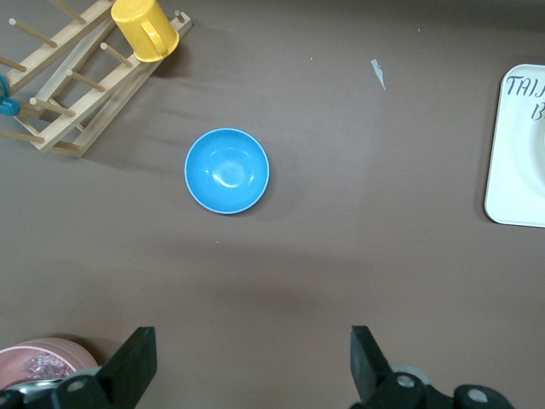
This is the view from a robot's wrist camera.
Query: What distance separates the spot at pixel x=167, y=363 from the camera?
(A) 28.4cm (B) 126.8cm (C) 60.0cm
Result: C
Query: What distance separates the spot at pixel x=519, y=97 from the camera?
(A) 120.0cm (B) 54.7cm
Result: B
Query: What distance separates the spot at pixel x=209, y=328 from the camera?
(A) 265.5cm (B) 125.4cm (C) 59.2cm
Result: C
Query: What distance separates the spot at pixel x=475, y=27 from the camera?
(A) 142.0cm (B) 87.8cm (C) 54.2cm
Result: C
Query: What distance separates the spot at pixel x=394, y=201 from the camera?
(A) 56.7cm (B) 107.7cm
Result: A
Query: What distance separates the spot at pixel x=242, y=89 from the camera?
(A) 36.4cm (B) 56.0cm
Result: B
